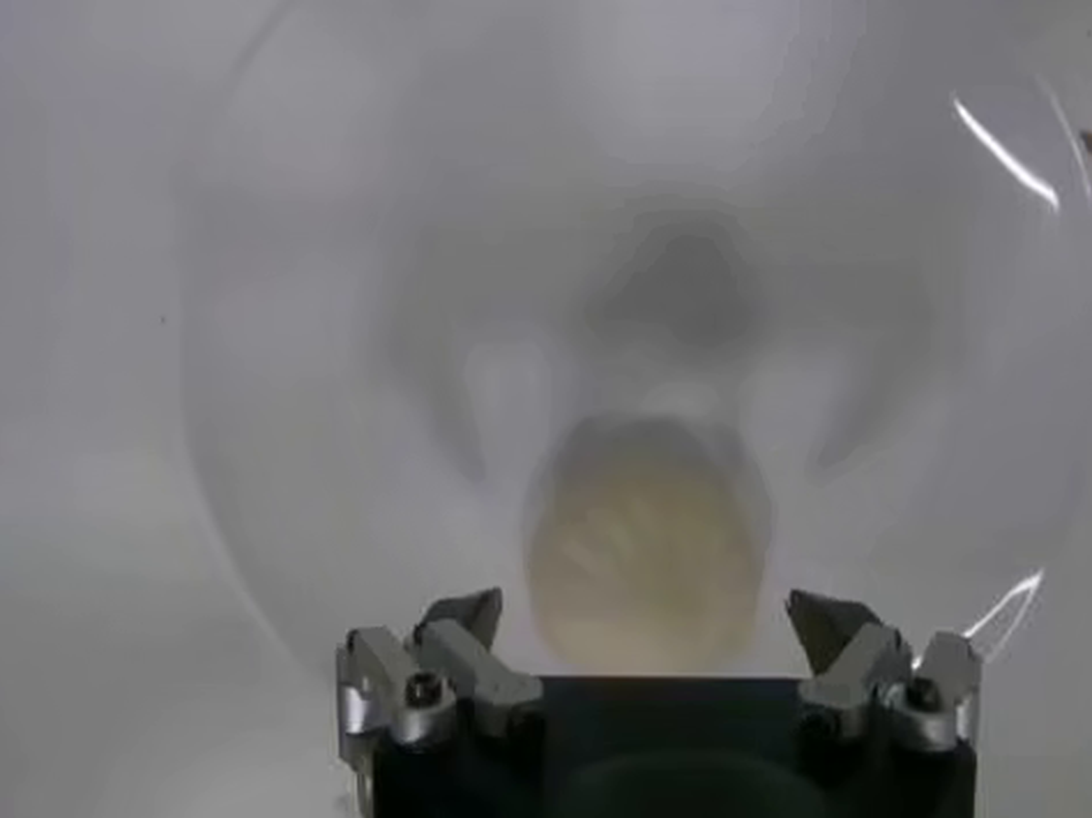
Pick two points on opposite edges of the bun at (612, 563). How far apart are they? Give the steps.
True span: about 8.5 cm
Edges: (528, 563), (761, 563)
Span in pixels = 761 - 528 = 233 px
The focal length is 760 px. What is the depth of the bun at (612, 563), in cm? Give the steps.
Distance = focal length * true span / span in pixels = 760 * 8.5 / 233 = 27.7 cm
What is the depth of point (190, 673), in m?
0.266
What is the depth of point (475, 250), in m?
0.260
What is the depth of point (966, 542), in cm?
27.2
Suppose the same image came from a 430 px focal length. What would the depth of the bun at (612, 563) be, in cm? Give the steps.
Distance = focal length * true span / span in pixels = 430 * 8.5 / 233 = 15.7 cm
